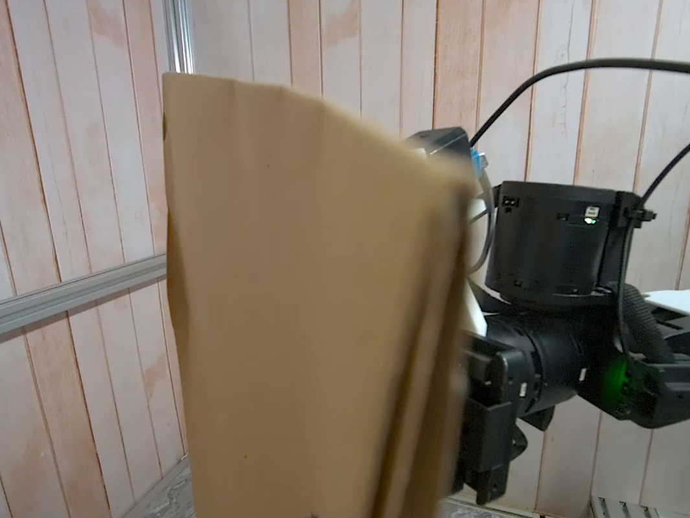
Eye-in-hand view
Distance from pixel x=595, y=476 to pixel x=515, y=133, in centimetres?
53.6 centimetres
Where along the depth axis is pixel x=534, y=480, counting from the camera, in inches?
29.6 inches
